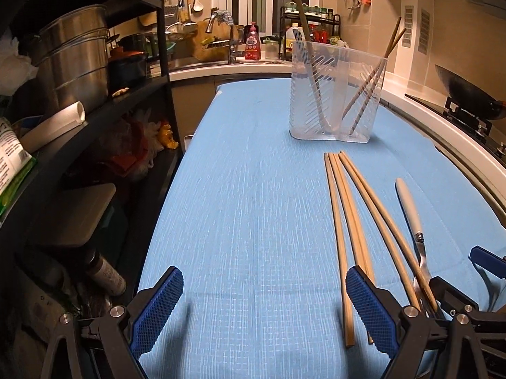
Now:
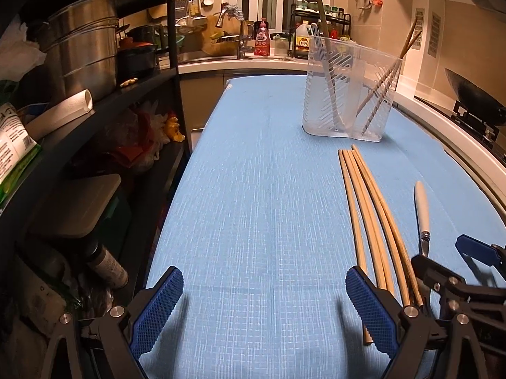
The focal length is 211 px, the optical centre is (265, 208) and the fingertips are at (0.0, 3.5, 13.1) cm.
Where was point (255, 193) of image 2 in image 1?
[239, 201]
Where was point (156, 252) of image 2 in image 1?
[146, 260]
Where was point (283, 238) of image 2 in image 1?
[265, 244]
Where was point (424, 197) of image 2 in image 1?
[411, 198]
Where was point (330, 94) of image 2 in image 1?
[315, 97]
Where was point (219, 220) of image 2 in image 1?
[204, 228]
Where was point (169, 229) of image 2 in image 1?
[157, 239]
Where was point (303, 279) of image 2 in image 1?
[284, 284]
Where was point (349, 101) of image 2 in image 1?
[335, 103]
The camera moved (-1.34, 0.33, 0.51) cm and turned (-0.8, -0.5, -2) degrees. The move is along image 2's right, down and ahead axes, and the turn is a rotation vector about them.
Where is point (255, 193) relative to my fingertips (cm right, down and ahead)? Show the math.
Match in image 1: (239, 201)
Lens distortion: small
Corrected for the turn = (239, 201) rotated by (0.8, 0.5, 2) degrees = (241, 197)
Disparity in x = 241 - 255 = -14 px
Pixels from centre = 241 - 265 = -24 px
Depth = (focal length * move right - pixels from centre * move ahead) / disparity = (211 * (-1.34) - (-24) * 0.51) / (-14) = (-282.74 - (-12.24)) / (-14) = -270.5 / (-14) = 19.3 cm
Right of the camera = (x - centre x) * depth / focal length = (255 - 265) * 19.3 / 211 = -0.9 cm
Down from the camera = (y - centre y) * depth / focal length = (193 - 208) * 19.3 / 211 = -1.4 cm
Offset = (right, down, depth) - fingertips = (-0.9, -1.4, 19.3) - (0.0, 3.5, 13.1) = (-0.9, -4.9, 6.2) cm
Between the fingers? no
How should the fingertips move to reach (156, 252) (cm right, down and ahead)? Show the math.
Match in image 1: (146, 260)
Lens distortion: too large to triangulate
Depth ~ 14.9 cm
Right of the camera ~ -8.7 cm
Down from the camera ~ 3.4 cm
Offset = (right, down, depth) - fingertips = (-8.7, 3.4, 14.9) - (0.0, 3.5, 13.1) = (-8.7, -0.1, 1.8) cm
Between the fingers? no
